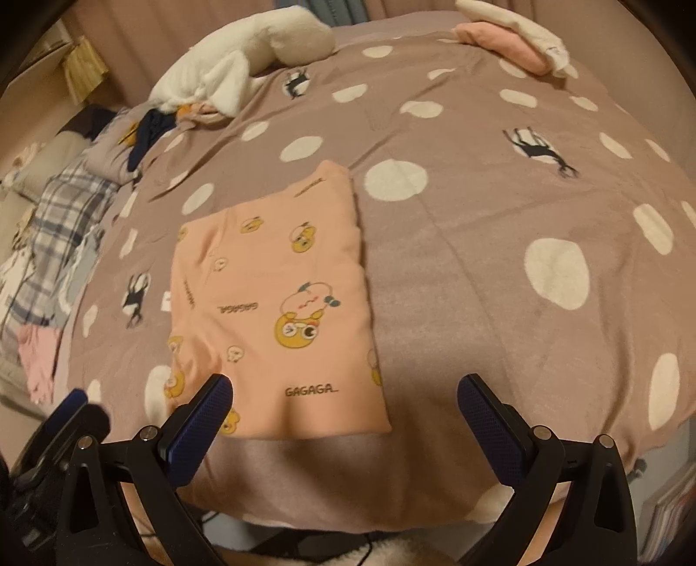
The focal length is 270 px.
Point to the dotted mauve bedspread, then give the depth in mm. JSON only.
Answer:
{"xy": [479, 261], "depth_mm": 193}

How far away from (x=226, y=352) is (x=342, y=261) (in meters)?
0.106

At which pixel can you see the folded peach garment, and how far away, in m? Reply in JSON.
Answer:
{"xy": [279, 301], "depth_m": 0.195}

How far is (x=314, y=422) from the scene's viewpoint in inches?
6.00

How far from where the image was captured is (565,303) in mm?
156

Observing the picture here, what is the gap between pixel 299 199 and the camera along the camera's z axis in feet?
0.768

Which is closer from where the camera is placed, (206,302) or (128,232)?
(206,302)

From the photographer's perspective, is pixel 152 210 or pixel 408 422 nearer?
pixel 408 422

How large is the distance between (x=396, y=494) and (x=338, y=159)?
1.139ft

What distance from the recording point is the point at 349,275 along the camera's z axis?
18.3 centimetres

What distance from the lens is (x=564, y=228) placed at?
18.1cm

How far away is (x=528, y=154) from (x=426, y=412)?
0.306m

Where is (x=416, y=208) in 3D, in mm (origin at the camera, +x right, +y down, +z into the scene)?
(64, -84, 233)

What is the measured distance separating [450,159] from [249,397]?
0.300 m

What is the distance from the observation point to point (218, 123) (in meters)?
0.507

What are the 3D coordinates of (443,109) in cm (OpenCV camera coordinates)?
(14.4, -28.7, 31.2)

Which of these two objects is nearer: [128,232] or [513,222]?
[513,222]

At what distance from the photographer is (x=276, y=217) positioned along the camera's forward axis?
9.30 inches

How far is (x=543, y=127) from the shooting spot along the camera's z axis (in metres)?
0.249
